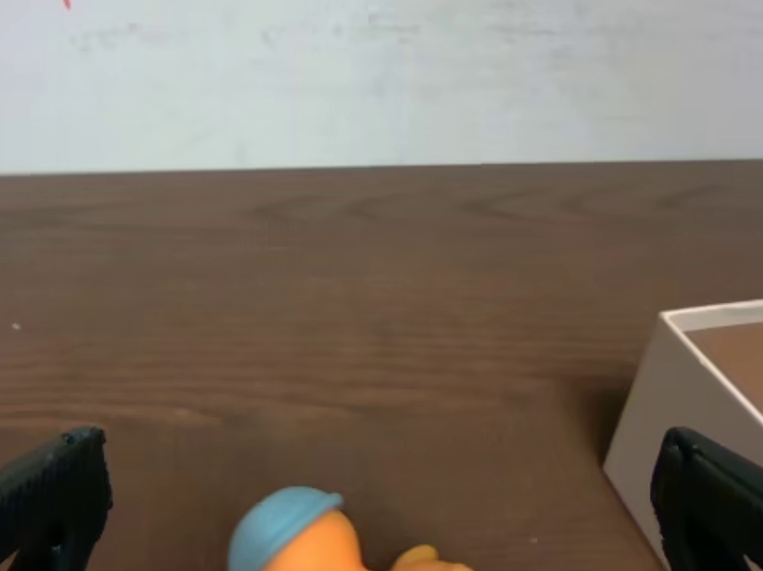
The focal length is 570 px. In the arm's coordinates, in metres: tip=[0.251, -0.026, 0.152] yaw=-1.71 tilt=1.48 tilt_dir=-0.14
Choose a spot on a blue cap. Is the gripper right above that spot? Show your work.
Blue cap: pixel (295, 504)
Where the gripper would land: below the picture
Error right in the picture ≈ -0.025 m
Error up in the picture ≈ 0.072 m
Picture right, in the arm's axes = (cos(yaw), sin(yaw)) = (cos(-1.71), sin(-1.71)) = (-0.139, -0.990)
Picture up, in the arm's axes = (-sin(yaw), cos(yaw)) = (0.990, -0.139)
Move = error right * picture right + error up * picture up = -0.025 * (-0.139, -0.990) + 0.072 * (0.990, -0.139) = (0.075, 0.015) m
Target = tip + move = (0.251, -0.026) + (0.075, 0.015) = (0.326, -0.011) m
Distance to move = sqrt(0.075^2 + 0.015^2) = 0.076 m
Lined up (within 0.02 m)? 0.076 >= 0.02, so no
